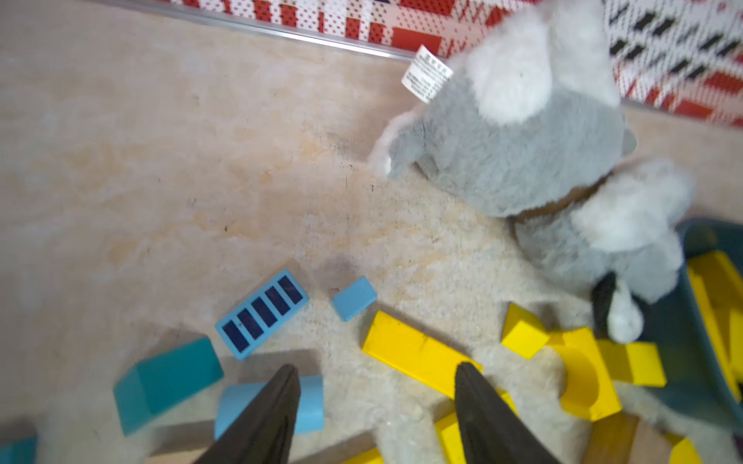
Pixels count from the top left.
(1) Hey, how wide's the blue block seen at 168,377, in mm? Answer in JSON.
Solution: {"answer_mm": 30}
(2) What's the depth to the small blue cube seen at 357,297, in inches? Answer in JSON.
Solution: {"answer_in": 7.3}
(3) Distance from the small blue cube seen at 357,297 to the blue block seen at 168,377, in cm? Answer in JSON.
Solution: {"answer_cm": 12.1}
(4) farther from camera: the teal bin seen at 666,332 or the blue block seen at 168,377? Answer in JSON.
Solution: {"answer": "teal bin"}
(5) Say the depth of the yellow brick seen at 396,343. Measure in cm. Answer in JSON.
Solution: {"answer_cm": 19.3}
